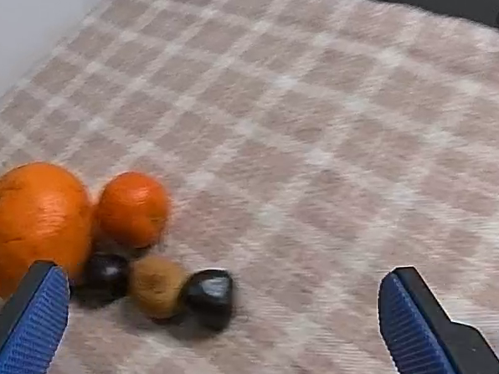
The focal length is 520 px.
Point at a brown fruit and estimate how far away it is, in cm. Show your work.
Location: (157, 279)
Endpoints: (148, 317), (163, 256)
Span in the image = sqrt((163 - 148)^2 + (317 - 256)^2) = 63 px
Physical span ≈ 2.8 cm
Depth = focal length * physical span / span in the image = 520 * 2.8 / 63 = 23.1 cm
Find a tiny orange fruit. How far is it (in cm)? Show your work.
Location: (130, 211)
Endpoints: (120, 243), (146, 175)
Span in the image = sqrt((146 - 120)^2 + (243 - 175)^2) = 73 px
Physical span ≈ 3.6 cm
Depth = focal length * physical span / span in the image = 520 * 3.6 / 73 = 25.6 cm
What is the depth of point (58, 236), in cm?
22.4
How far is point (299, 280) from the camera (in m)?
0.220
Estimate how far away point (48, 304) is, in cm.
10.4
